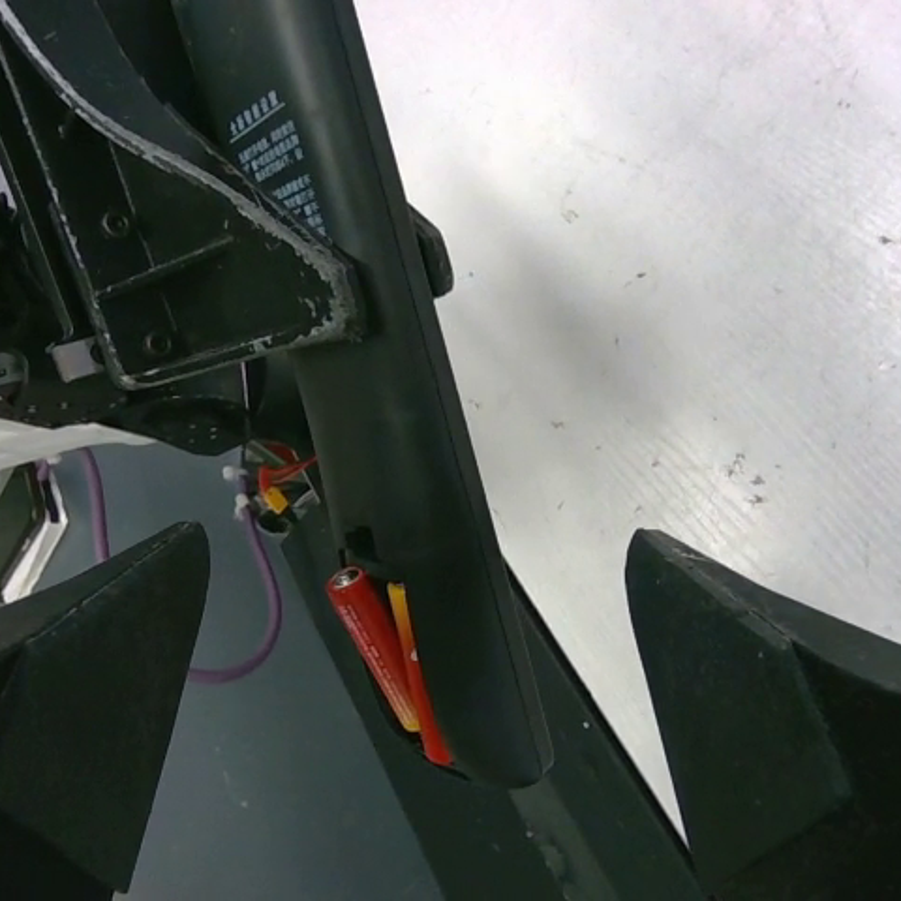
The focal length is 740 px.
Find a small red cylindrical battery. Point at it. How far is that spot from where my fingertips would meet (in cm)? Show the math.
Where the fingertips would meet: pixel (415, 541), depth ≈ 14.9 cm
Small red cylindrical battery: pixel (351, 592), depth ≈ 16.3 cm
Ahead = object depth - fingertip depth = 16.3 - 14.9 = 1.4 cm
Right of the fingertips ≈ -1.4 cm
Down from the fingertips ≈ 1.3 cm
Distance = sqrt(ahead^2 + right^2 + down^2) = sqrt(1.4^2 + (-1.4)^2 + 1.3^2) = 2.4 cm
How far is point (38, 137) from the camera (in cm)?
16.4
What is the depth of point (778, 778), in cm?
8.5
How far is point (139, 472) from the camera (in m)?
0.628
